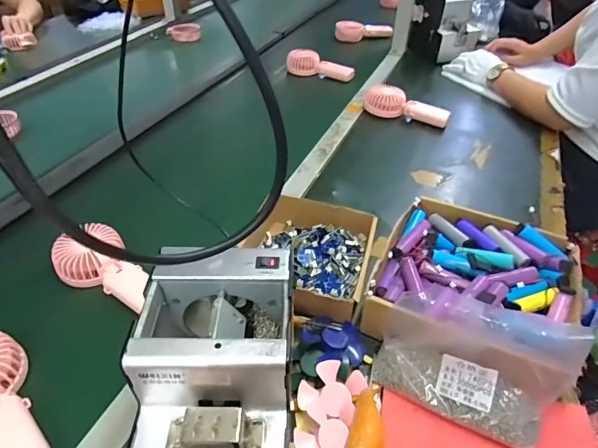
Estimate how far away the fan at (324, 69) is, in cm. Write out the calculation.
Opposite edges: (285, 60), (354, 69)
Real span ≈ 17.8 cm
Span in pixels = sqrt((354 - 285)^2 + (69 - 60)^2) = 70 px
Focal length ≈ 420 px
Distance = focal length * real span / span in pixels = 420 * 17.8 / 70 = 106.8 cm
